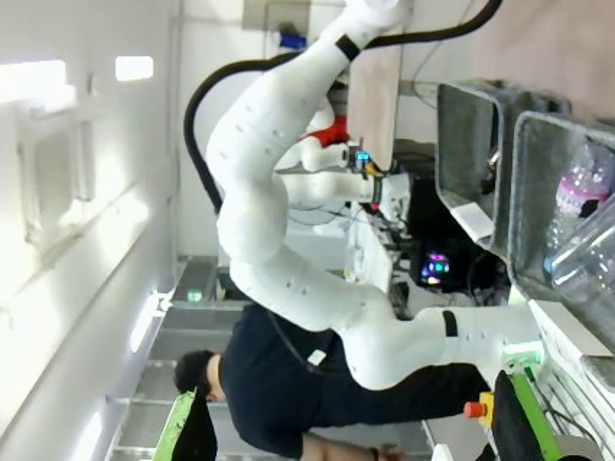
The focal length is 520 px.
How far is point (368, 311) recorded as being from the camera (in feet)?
3.175

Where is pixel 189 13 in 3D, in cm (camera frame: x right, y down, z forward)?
(-133.5, -245.1, 551.7)

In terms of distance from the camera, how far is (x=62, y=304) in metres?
2.897

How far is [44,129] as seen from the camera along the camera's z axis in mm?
2682

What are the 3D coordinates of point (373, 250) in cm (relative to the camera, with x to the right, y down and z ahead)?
(27.8, 8.4, 222.4)

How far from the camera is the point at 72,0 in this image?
2.852m

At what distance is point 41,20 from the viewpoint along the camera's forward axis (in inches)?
98.44

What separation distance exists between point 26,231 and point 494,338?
243.0 cm

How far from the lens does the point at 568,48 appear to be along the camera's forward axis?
652 millimetres

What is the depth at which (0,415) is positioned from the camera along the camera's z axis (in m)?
2.123

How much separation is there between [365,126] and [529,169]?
1771 millimetres

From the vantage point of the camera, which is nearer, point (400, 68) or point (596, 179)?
point (596, 179)

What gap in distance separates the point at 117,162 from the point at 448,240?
281.4 cm

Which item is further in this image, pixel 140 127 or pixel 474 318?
pixel 140 127

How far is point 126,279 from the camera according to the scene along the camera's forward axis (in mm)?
4069

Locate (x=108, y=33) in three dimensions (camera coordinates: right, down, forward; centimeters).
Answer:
(-145.8, -145.5, 350.9)

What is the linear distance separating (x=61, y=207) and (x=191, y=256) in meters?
2.851

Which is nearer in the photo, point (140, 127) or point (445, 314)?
point (445, 314)

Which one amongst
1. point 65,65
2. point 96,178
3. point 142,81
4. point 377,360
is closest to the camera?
point 377,360

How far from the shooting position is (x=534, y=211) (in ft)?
2.049

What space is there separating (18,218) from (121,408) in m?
1.854

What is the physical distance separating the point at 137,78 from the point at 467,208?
13.211 ft

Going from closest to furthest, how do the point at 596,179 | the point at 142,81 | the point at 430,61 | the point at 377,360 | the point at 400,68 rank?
the point at 596,179
the point at 377,360
the point at 400,68
the point at 430,61
the point at 142,81
